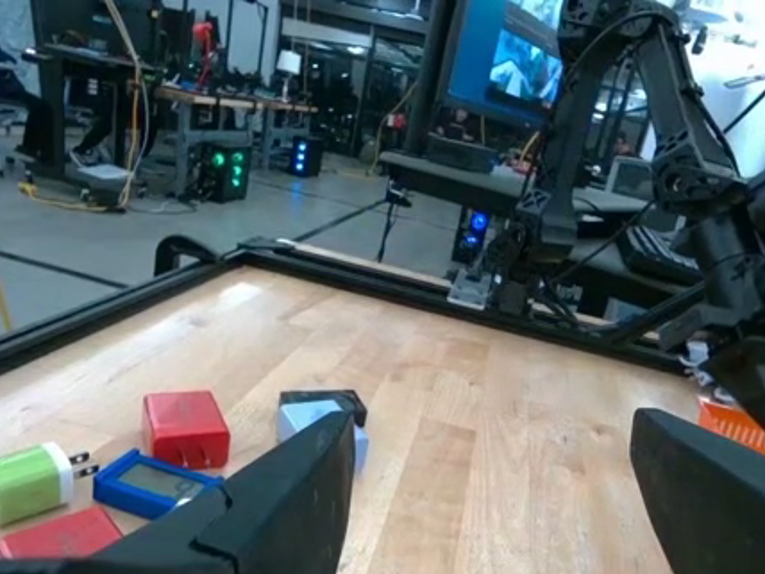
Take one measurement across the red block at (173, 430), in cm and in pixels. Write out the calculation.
Actual span ≈ 5.2 cm
Endpoints: (143, 430), (227, 430)
Span in the image = 227 − 143 = 84 px
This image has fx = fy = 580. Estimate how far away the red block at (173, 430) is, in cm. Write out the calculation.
Distance = focal length × actual span / span in the image = 580 × 5.2 / 84 = 35.9 cm
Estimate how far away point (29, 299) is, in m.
2.386
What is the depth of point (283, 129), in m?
4.806
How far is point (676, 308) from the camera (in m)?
0.728
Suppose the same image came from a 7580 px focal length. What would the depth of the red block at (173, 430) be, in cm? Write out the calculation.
Distance = focal length × actual span / span in the image = 7580 × 5.2 / 84 = 469.2 cm
